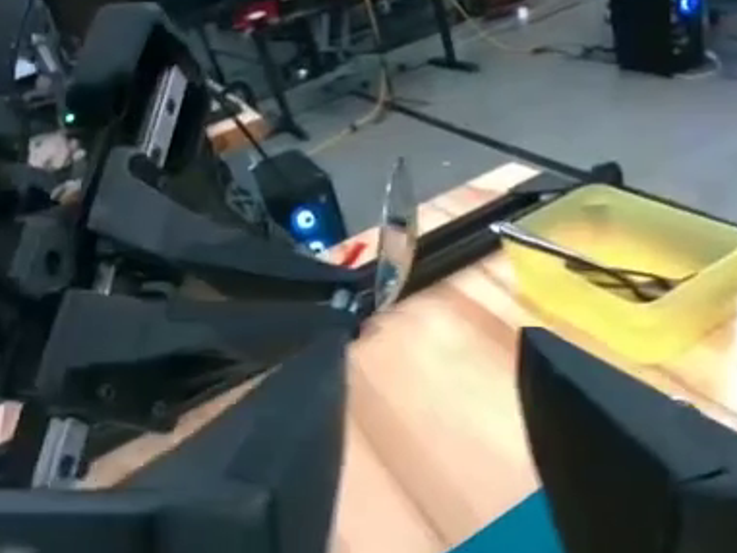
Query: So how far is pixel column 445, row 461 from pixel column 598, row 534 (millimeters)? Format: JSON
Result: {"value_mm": 406}
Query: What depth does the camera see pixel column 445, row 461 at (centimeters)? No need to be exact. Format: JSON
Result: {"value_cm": 47}
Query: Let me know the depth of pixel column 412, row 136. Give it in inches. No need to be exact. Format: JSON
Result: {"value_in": 148}
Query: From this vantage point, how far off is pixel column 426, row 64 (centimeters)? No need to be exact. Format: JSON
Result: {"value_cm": 498}
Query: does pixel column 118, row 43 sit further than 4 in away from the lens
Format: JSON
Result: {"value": true}
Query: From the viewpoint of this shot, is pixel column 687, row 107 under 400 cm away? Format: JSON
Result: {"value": true}
